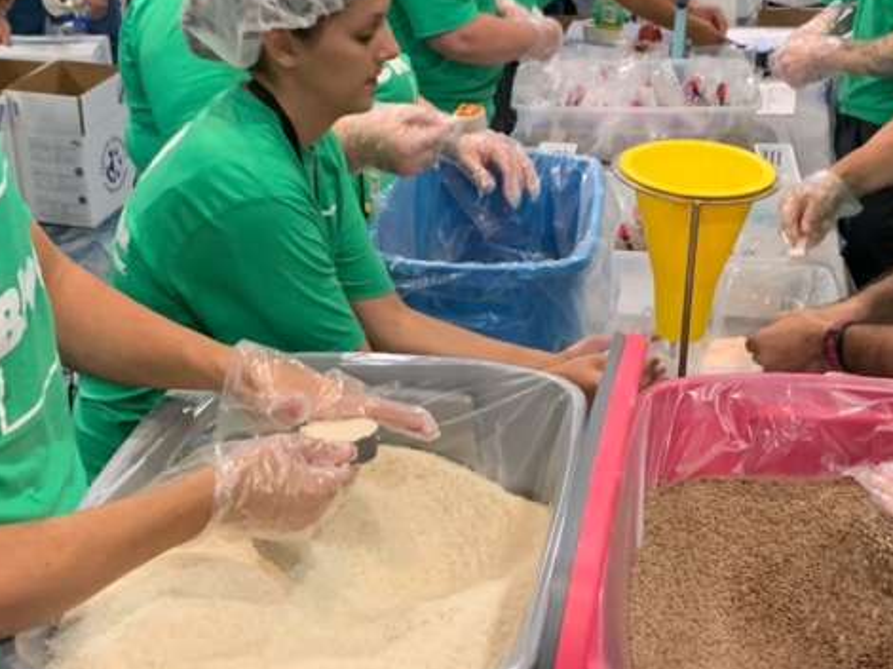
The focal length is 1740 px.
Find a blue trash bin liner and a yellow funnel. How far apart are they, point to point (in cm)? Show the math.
Blue trash bin liner: at (498, 249), depth ≈ 328.4 cm
Yellow funnel: at (690, 223), depth ≈ 247.6 cm
Difference in the image plane ≈ 31.1 cm
Depth difference = 328.4 - 247.6 = 80.8 cm
Straight-line distance = √(difference in the image plane² + depth difference²) = √(31.1² + 80.8²) = 86.6 cm
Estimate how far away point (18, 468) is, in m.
1.76
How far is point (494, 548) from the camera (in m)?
1.92
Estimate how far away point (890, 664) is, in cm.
166.5
